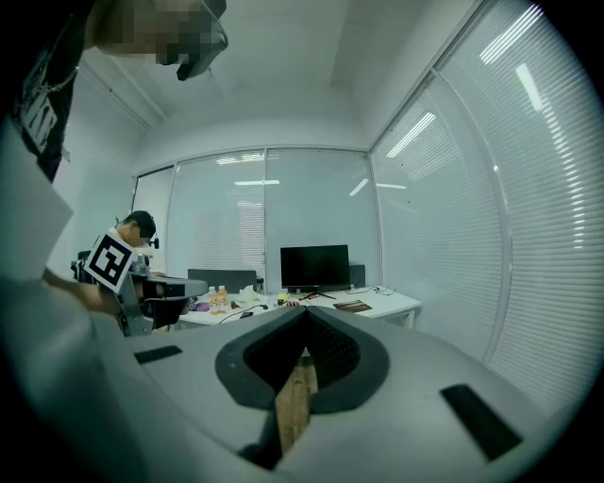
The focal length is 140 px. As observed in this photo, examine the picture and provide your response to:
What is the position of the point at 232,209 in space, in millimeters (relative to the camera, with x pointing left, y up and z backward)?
(784, 314, -1452)

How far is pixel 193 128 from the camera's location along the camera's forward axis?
4.962ft

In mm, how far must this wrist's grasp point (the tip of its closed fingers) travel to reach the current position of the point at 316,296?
1260

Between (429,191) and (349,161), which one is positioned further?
(349,161)

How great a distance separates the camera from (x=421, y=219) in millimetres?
924

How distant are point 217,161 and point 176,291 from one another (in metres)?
1.902

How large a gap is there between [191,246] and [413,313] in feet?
7.440

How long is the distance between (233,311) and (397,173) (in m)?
1.827

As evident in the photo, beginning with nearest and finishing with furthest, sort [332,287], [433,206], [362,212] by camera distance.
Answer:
[433,206] < [332,287] < [362,212]

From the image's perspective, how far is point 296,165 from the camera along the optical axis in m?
1.541

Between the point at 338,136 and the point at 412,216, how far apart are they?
138.0 centimetres

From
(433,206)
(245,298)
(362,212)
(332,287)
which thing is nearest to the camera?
(433,206)

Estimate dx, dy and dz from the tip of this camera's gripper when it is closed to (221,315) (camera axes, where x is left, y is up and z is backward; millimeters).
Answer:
(584, -499, -755)

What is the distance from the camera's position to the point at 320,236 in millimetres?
1481

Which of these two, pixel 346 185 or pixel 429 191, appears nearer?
pixel 429 191

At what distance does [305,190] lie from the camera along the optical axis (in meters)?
1.518

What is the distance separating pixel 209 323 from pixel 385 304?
4.180 feet

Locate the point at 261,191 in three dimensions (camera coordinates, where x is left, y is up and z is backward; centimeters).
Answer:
(46.3, 52.1, -148.7)

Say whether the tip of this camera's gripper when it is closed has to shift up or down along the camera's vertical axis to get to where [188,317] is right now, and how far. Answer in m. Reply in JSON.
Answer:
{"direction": "down", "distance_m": 0.512}

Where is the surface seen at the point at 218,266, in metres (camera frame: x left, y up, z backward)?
(0.922, -0.303, -1.385)

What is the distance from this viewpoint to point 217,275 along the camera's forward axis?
1.324m

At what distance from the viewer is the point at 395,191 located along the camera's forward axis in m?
1.200

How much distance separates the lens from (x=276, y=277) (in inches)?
55.76

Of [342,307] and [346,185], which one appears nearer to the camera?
[342,307]

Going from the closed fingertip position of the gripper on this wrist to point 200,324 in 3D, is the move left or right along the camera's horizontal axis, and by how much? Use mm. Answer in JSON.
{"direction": "left", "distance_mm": 695}

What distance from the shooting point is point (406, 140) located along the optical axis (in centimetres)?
94.4

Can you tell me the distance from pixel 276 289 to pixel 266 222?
2.313 feet
